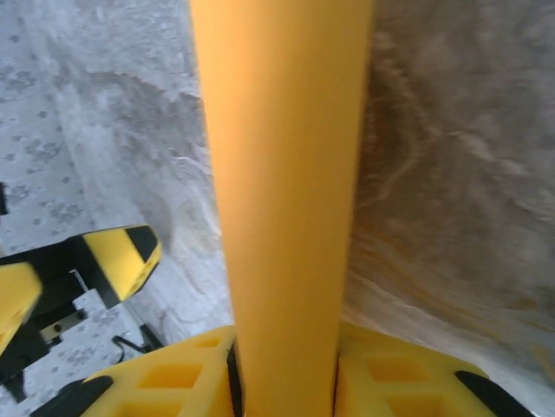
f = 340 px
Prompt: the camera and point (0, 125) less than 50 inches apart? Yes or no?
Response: yes

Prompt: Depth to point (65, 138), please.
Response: It's about 22.9 inches away.

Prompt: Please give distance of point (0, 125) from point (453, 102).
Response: Around 26.0 inches.

